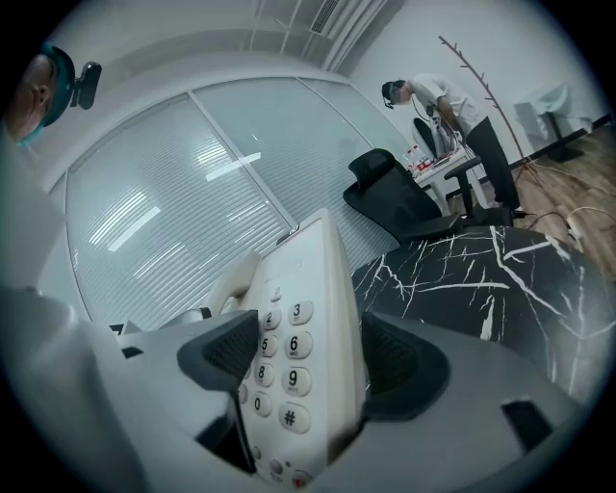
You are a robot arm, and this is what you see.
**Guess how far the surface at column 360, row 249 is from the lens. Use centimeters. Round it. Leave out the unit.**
79

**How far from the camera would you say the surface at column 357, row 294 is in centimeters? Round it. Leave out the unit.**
43

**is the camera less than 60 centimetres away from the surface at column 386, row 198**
No

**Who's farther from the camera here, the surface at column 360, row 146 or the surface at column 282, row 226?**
surface at column 360, row 146

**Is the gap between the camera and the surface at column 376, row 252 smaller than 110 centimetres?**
Yes

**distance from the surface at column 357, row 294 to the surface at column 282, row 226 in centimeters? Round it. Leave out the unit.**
42

